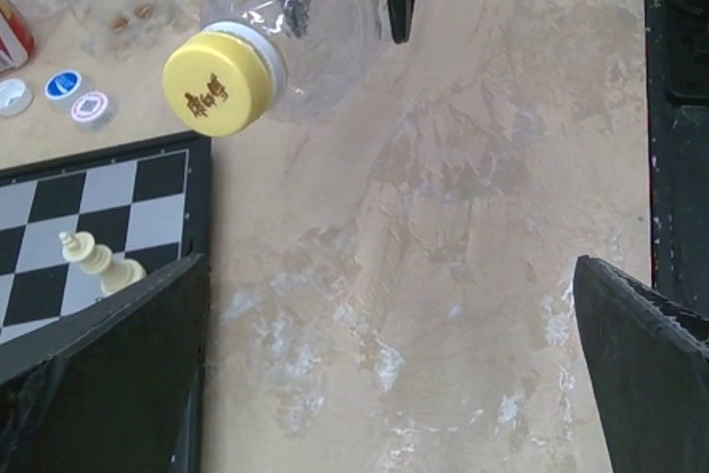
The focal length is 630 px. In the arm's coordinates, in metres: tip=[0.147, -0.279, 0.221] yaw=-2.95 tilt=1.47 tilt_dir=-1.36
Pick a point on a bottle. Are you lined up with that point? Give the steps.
Bottle: pixel (294, 18)
Going straight down, the gripper lands at: (471, 455)
Error right in the image ≈ -0.034 m
Error up in the image ≈ 0.093 m
Image right, in the arm's axes = (cos(yaw), sin(yaw)) = (cos(-2.95), sin(-2.95)) = (-0.982, -0.190)
Image up, in the arm's axes = (-sin(yaw), cos(yaw)) = (0.190, -0.982)
Move = error right × image right + error up × image up = -0.034 × (-0.982, -0.190) + 0.093 × (0.190, -0.982) = (0.051, -0.085) m
New position = tip + move = (0.147, -0.279) + (0.051, -0.085) = (0.198, -0.364) m
Distance to move = √(0.051² + (-0.085)²) = 0.099 m
Lined up (within 0.02 m)? 0.099 ≥ 0.02, so no
